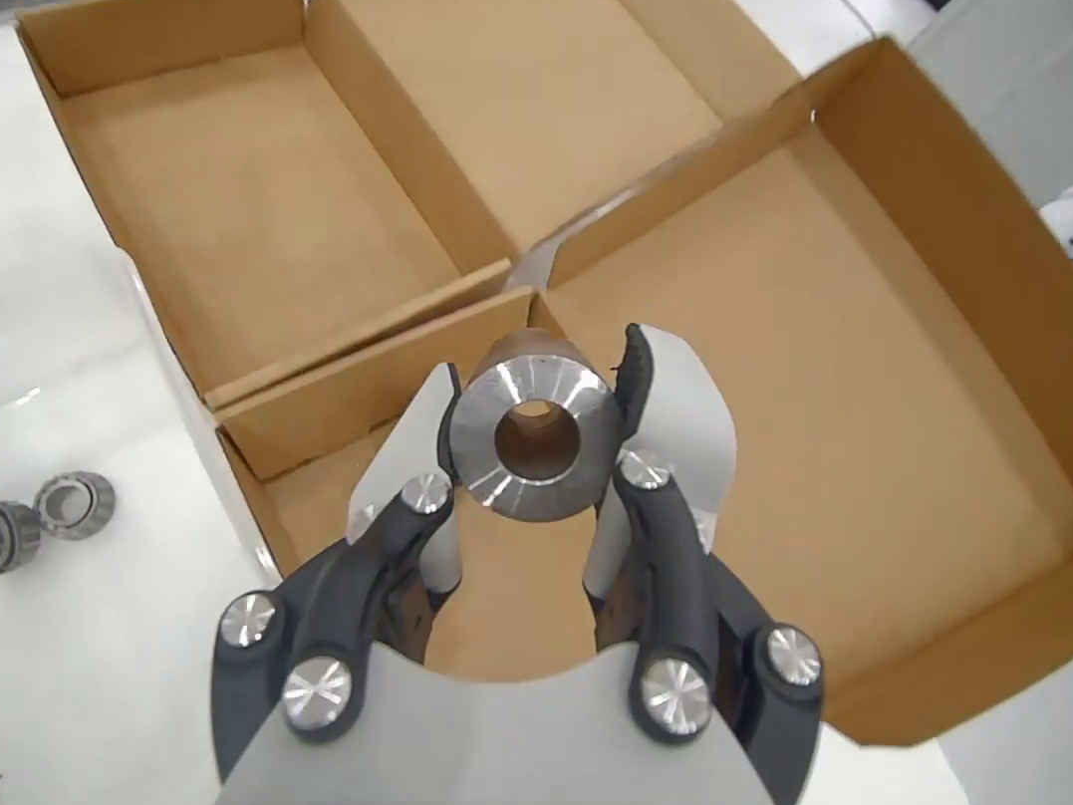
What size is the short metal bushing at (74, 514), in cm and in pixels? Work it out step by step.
Actual size ≈ 3.7 cm
Edges: (74, 471), (74, 539)
Size in the image = 539 - 471 = 68 px
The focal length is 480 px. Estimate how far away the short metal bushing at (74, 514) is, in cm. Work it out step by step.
Depth = focal length × actual size / size in the image = 480 × 3.7 / 68 = 26.1 cm
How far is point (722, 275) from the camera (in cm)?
29.2
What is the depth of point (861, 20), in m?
2.320
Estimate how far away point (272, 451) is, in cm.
27.4
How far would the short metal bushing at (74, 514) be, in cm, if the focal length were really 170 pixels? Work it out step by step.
Depth = focal length × actual size / size in the image = 170 × 3.7 / 68 = 9.2 cm
